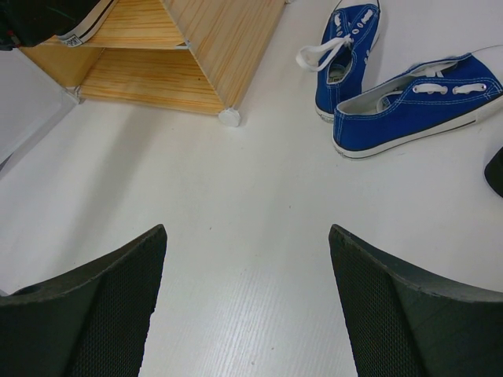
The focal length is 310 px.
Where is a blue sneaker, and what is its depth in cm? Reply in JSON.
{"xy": [451, 93], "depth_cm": 37.3}
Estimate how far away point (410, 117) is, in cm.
38.3
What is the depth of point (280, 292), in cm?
38.2
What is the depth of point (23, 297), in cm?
6.8
